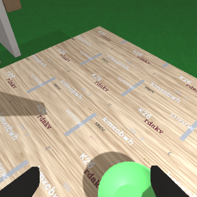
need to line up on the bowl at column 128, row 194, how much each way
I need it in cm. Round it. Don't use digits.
right: four centimetres / down: eleven centimetres
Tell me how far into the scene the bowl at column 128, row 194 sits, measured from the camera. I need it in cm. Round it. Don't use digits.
thirty-two centimetres
